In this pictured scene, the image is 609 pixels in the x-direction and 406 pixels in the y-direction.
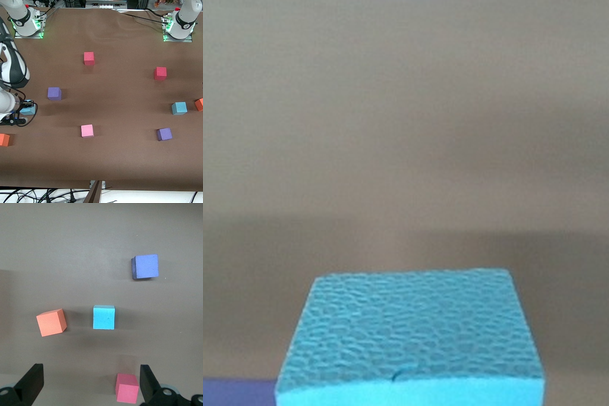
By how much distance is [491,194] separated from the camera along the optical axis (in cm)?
27.4

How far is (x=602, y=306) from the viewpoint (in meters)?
0.288

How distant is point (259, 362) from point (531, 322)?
0.488 ft

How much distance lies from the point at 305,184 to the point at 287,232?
0.027m

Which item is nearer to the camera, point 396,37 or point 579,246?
point 396,37

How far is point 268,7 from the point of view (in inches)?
10.14

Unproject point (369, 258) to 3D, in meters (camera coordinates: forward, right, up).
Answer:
(0.288, -0.018, -0.028)

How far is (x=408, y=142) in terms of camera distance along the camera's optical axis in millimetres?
270

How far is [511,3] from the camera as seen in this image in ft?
0.820

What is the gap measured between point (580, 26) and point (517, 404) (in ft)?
0.609

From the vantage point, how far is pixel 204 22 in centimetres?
26.1

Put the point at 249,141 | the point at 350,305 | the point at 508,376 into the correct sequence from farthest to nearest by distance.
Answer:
the point at 249,141 → the point at 350,305 → the point at 508,376

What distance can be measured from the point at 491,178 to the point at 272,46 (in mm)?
114

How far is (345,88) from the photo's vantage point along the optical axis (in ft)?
0.869

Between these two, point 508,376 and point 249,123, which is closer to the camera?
point 508,376

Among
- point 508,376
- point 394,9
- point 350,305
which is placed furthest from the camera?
point 394,9

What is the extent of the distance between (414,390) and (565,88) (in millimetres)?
181

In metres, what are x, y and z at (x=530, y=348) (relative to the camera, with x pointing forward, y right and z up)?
(0.130, 0.030, -0.034)

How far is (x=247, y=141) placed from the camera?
27.5 cm

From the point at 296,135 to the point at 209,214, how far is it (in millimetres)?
60

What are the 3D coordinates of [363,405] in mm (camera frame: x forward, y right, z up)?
(121, -9, -44)

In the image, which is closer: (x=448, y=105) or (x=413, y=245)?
(x=448, y=105)

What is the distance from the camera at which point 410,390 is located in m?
0.120
